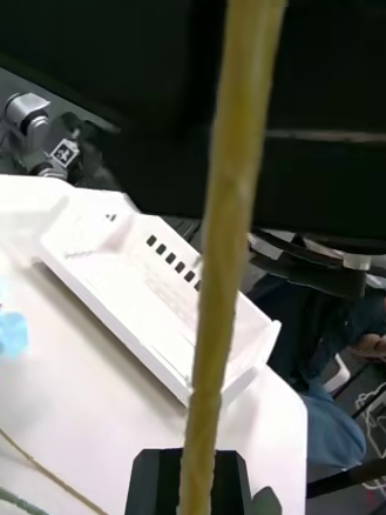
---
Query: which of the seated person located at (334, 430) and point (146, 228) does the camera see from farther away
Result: The seated person located at (334, 430).
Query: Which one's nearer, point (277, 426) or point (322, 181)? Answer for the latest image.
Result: Point (322, 181).
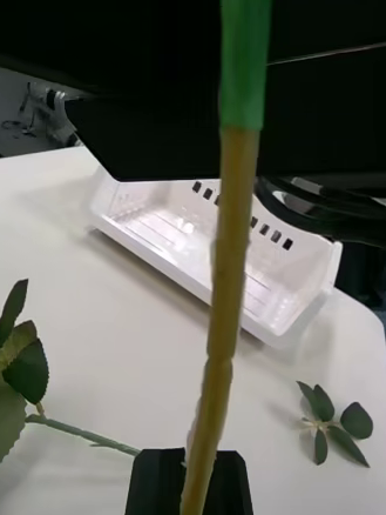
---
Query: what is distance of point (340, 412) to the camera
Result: 60 cm.
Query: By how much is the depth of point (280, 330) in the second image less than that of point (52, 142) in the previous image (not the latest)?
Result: 151 cm.
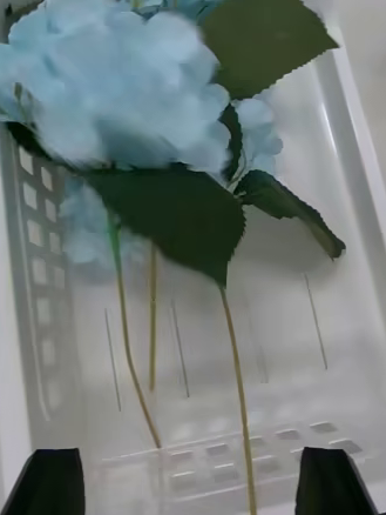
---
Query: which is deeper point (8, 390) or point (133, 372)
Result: Point (133, 372).
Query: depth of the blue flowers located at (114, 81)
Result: 22 cm.
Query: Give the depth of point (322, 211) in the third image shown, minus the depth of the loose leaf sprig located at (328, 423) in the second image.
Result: -18 cm.
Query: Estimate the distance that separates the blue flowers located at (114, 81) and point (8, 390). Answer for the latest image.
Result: 17 cm.
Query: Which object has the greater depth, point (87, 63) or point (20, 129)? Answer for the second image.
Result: Point (20, 129).
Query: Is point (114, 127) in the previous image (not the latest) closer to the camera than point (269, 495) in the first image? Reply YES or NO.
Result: YES.
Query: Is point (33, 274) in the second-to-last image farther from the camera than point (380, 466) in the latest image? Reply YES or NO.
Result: YES.
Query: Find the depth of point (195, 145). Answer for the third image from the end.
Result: 9 cm.
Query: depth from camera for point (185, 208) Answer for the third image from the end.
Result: 10 cm.
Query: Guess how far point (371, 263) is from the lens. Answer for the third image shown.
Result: 36 cm.
